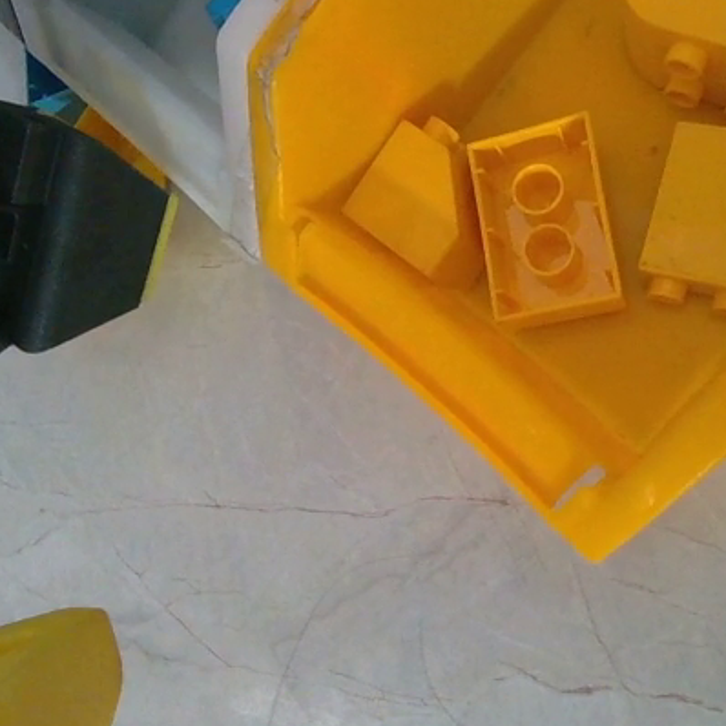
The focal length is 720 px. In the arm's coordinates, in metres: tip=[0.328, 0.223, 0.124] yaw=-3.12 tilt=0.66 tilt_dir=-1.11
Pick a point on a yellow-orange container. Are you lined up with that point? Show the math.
Yellow-orange container: pixel (489, 33)
Going straight down, the gripper lands at: (558, 551)
Offset right in the picture ≈ -0.009 m
Offset up in the picture ≈ 0.136 m
Picture right, in the arm's axes = (cos(yaw), sin(yaw)) = (cos(-3.12), sin(-3.12)) = (-1.000, -0.022)
Picture up, in the arm's axes = (-sin(yaw), cos(yaw)) = (0.022, -1.000)
Move = offset right · picture right + offset up · picture up = -0.009 · (-1.000, -0.022) + 0.136 · (0.022, -1.000) = (0.012, -0.136) m
Goal = tip + move = (0.328, 0.223) + (0.012, -0.136) = (0.340, 0.087) m
Distance to move = √(0.012² + (-0.136)²) = 0.137 m
Lined up (within 0.02 m)? 0.137 ≥ 0.02, so no
